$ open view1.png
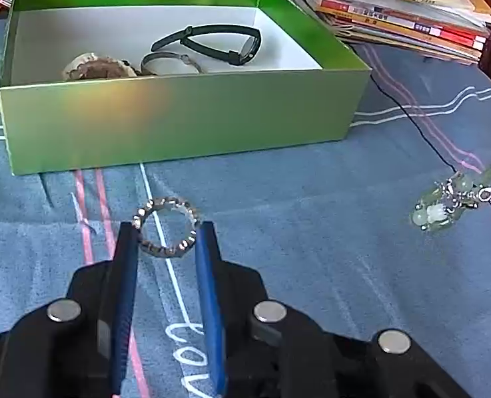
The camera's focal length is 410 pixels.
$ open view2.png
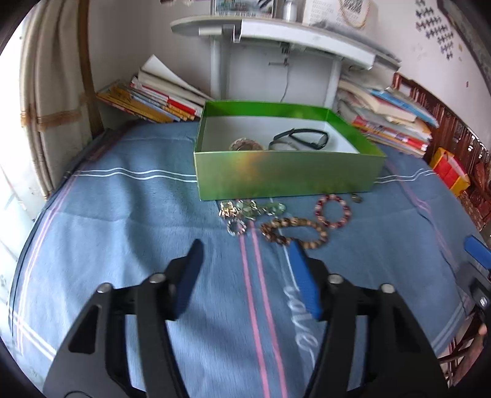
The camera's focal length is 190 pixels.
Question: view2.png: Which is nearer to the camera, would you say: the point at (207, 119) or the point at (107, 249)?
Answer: the point at (107, 249)

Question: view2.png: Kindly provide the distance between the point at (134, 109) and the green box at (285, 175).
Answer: 40.1 centimetres

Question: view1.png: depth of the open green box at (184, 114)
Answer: 26.3 centimetres

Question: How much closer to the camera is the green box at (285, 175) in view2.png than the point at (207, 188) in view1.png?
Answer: 5.8 centimetres

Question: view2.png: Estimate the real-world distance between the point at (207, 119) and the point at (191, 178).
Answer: 14.4 centimetres

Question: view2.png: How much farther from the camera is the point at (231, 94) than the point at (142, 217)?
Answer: 31.7 centimetres

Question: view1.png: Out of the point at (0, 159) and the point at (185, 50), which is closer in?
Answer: the point at (0, 159)

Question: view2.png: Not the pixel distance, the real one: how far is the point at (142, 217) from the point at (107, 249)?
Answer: 6.4 centimetres

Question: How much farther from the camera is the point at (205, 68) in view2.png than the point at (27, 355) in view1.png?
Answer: 39.1 centimetres

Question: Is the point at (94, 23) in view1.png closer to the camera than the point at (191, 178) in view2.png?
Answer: no

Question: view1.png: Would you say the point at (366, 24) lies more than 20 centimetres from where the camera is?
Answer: yes

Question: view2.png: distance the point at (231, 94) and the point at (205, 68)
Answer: 12.0 centimetres

